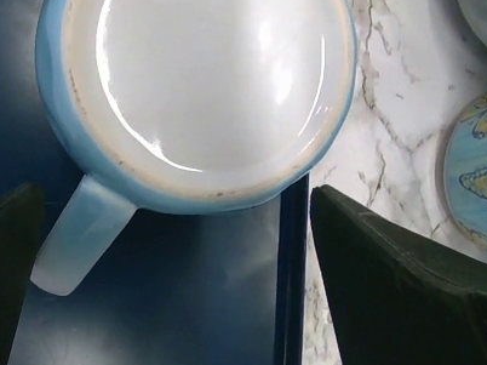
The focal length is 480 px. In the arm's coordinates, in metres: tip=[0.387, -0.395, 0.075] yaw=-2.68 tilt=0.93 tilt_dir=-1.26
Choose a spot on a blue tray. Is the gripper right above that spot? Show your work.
Blue tray: at (181, 330)
Going straight down, the gripper lands at: (175, 196)
Error right in the picture ≈ 0.010 m
Error up in the picture ≈ -0.062 m
Picture right, in the arm's axes = (cos(yaw), sin(yaw)) = (cos(-2.68), sin(-2.68)) = (-0.895, -0.445)
Picture up, in the arm's axes = (-sin(yaw), cos(yaw)) = (0.445, -0.895)
Move = error right * picture right + error up * picture up = 0.010 * (-0.895, -0.445) + (-0.062) * (0.445, -0.895) = (-0.037, 0.051) m
New position = tip + move = (0.387, -0.395) + (-0.037, 0.051) = (0.350, -0.344) m
Distance to move = sqrt((-0.037)^2 + 0.051^2) = 0.063 m
Lined up (within 0.02 m)? 0.063 >= 0.02, so no
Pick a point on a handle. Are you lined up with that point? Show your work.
Handle: at (93, 216)
Going straight down, the gripper lands at: (175, 196)
Error right in the picture ≈ -0.025 m
Error up in the picture ≈ -0.002 m
Picture right, in the arm's axes = (cos(yaw), sin(yaw)) = (cos(-2.68), sin(-2.68)) = (-0.895, -0.445)
Picture up, in the arm's axes = (-sin(yaw), cos(yaw)) = (0.445, -0.895)
Move = error right * picture right + error up * picture up = -0.025 * (-0.895, -0.445) + (-0.002) * (0.445, -0.895) = (0.021, 0.013) m
New position = tip + move = (0.387, -0.395) + (0.021, 0.013) = (0.408, -0.382) m
Distance to move = sqrt(0.021^2 + 0.013^2) = 0.025 m
Lined up (within 0.02 m)? 0.025 >= 0.02, so no
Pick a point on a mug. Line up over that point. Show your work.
Mug: at (196, 46)
Going straight down, the gripper lands at: (175, 196)
Error right in the picture ≈ -0.001 m
Error up in the picture ≈ 0.038 m
Picture right, in the arm's axes = (cos(yaw), sin(yaw)) = (cos(-2.68), sin(-2.68)) = (-0.895, -0.445)
Picture up, in the arm's axes = (-sin(yaw), cos(yaw)) = (0.445, -0.895)
Move = error right * picture right + error up * picture up = -0.001 * (-0.895, -0.445) + 0.038 * (0.445, -0.895) = (0.018, -0.034) m
New position = tip + move = (0.387, -0.395) + (0.018, -0.034) = (0.405, -0.429) m
Distance to move = sqrt(0.018^2 + (-0.034)^2) = 0.038 m
Lined up already (within 0.02 m)? 0.038 >= 0.02, so no
